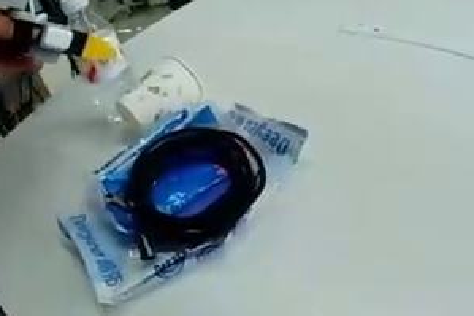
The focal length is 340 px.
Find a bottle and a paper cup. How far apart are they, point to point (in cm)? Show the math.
Bottle: pixel (113, 80), depth: about 37.7 cm
Paper cup: pixel (170, 88), depth: about 34.2 cm
Gap in the image plane: about 8.1 cm
Depth gap = 37.7 - 34.2 = 3.5 cm
Distance = sqrt(gap in the image plane^2 + depth gap^2) = sqrt(8.1^2 + 3.5^2) = 8.8 cm
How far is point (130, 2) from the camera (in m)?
3.88
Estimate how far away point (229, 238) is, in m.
0.25
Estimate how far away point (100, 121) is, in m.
0.43
